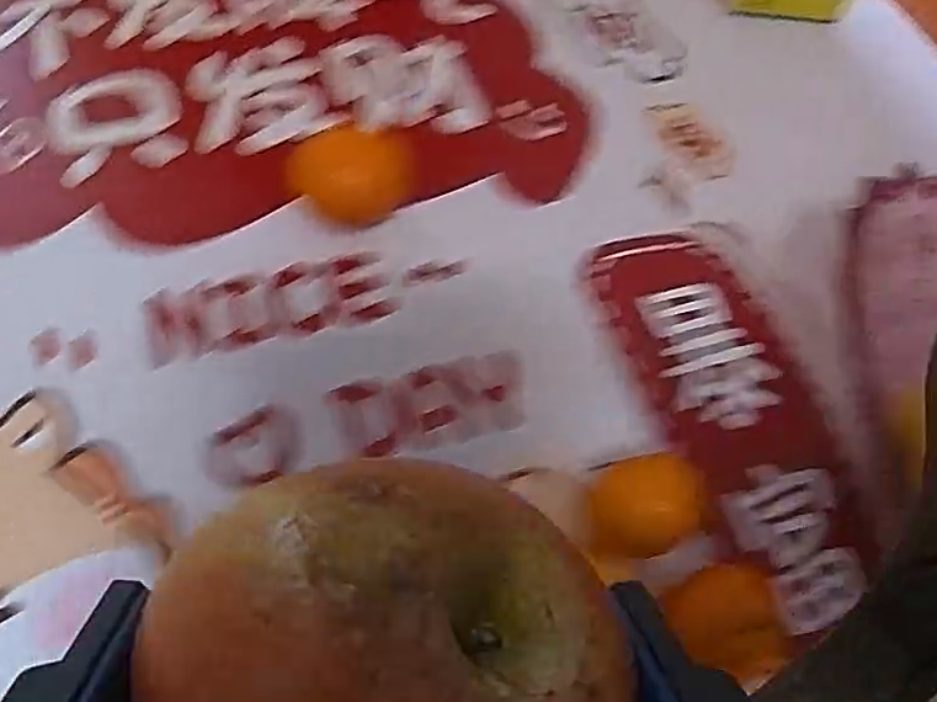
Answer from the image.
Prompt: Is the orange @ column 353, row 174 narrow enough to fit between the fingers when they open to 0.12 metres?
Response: Yes.

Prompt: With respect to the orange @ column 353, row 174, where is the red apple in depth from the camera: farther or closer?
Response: closer

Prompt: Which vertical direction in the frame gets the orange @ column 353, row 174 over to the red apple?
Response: down

